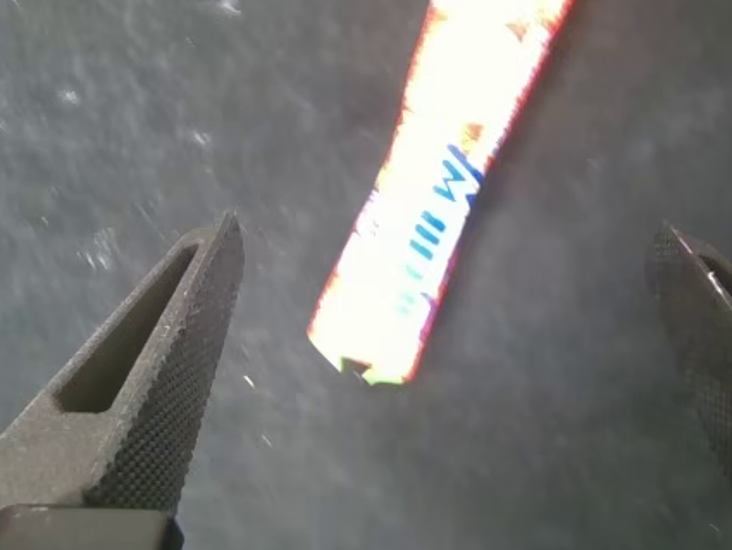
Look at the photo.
1. What's the distance from my viewpoint to the spot at (638, 369)?
about 16.7 cm
2. Does the spot at (648, 242) or the spot at (190, 373) sit farther from the camera?
the spot at (648, 242)
3. So how far away from us is the spot at (42, 228) in this picture?
about 17.4 cm
